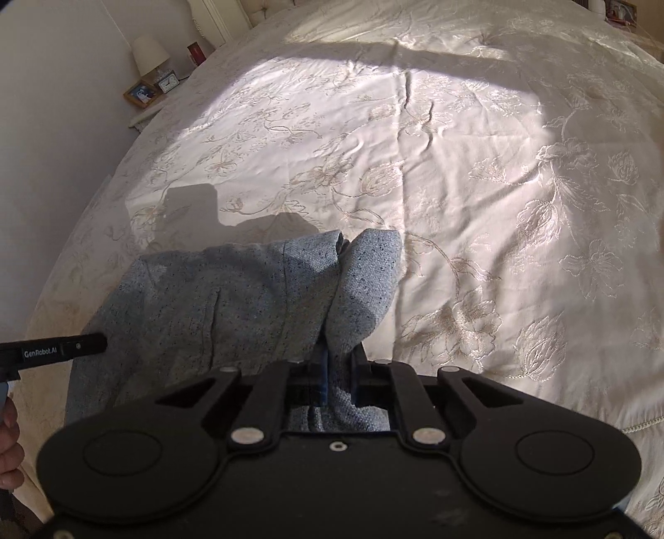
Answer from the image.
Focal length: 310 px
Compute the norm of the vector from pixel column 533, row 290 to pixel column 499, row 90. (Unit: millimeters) 372
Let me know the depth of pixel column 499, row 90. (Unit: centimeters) 40.7
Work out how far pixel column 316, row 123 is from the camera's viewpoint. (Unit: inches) 19.0
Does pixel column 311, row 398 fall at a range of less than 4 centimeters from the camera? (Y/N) N
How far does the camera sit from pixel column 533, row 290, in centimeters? 24.9
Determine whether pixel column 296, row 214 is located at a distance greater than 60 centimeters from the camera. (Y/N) N
